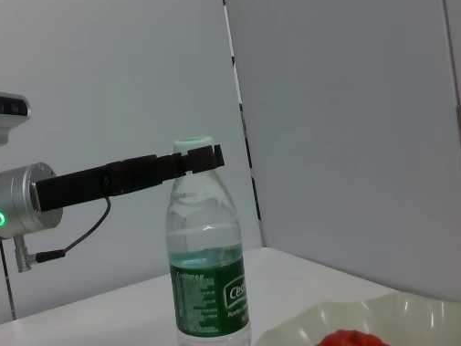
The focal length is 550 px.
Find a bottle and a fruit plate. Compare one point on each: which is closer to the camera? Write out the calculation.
Bottle: at (203, 229), depth ≈ 43.6 cm
Fruit plate: at (403, 319), depth ≈ 48.2 cm
Comparison: 43.6 < 48.2
Closer: bottle
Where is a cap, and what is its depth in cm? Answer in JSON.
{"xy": [183, 145], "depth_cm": 45.3}
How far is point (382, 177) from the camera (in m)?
0.655
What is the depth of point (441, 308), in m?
0.474
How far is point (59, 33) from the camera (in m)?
0.820
